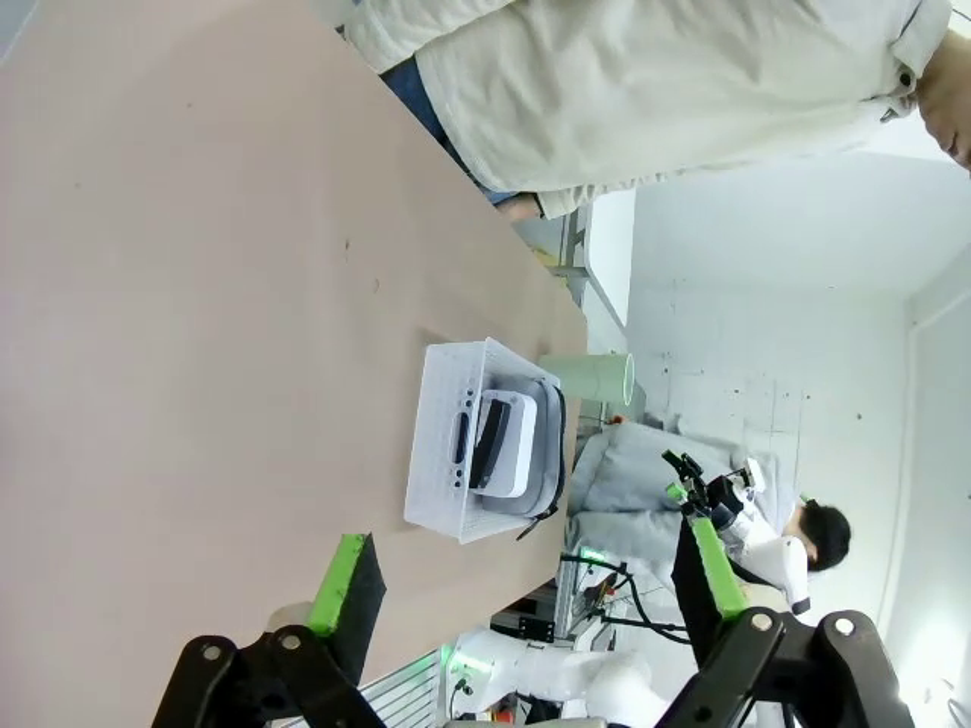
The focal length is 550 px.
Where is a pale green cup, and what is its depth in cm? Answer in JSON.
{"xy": [601, 378], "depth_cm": 88.5}
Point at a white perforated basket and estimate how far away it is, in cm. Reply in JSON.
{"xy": [460, 370], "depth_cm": 57.4}
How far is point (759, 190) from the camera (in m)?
2.757
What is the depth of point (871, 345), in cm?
310.4
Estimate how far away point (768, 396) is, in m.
3.371
